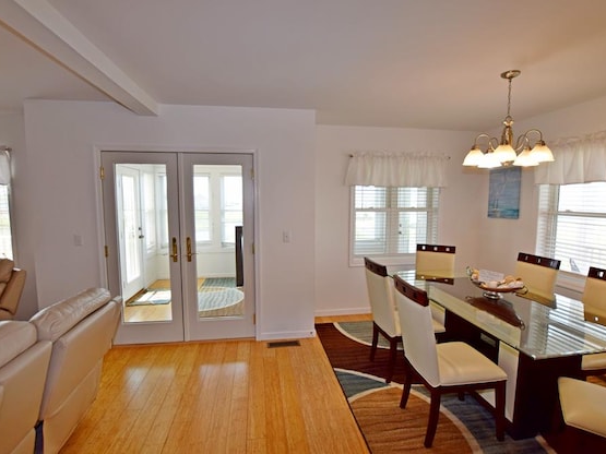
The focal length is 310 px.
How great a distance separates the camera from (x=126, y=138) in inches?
119

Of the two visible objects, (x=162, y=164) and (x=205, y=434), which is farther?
(x=162, y=164)

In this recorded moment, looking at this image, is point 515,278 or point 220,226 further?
point 220,226

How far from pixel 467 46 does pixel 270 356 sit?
2.97 metres

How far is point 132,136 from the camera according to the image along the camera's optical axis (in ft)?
9.93

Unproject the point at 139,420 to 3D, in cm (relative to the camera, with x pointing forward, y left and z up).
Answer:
(214, 114, -135)

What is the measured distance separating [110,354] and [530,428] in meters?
3.55

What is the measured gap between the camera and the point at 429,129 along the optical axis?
409 centimetres

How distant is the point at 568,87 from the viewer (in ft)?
8.44

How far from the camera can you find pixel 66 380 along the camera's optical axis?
165 centimetres

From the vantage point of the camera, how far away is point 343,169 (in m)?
3.98

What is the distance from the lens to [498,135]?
3981mm

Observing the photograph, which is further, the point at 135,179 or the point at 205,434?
the point at 135,179

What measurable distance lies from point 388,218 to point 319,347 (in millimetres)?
1972

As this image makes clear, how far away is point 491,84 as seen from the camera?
2.51 metres

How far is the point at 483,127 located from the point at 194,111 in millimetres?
3536

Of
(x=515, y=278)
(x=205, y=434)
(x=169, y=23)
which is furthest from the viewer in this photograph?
(x=515, y=278)

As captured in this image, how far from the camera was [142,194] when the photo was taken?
3166mm

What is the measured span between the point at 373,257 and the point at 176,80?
305 centimetres

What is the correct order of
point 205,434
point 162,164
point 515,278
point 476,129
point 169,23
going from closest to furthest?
1. point 169,23
2. point 205,434
3. point 515,278
4. point 162,164
5. point 476,129

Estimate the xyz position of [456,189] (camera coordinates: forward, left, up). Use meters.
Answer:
(4.27, -2.15, 0.53)

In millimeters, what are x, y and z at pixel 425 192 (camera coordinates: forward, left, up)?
(4271, -1708, 480)

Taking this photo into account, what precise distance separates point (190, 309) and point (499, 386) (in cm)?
279
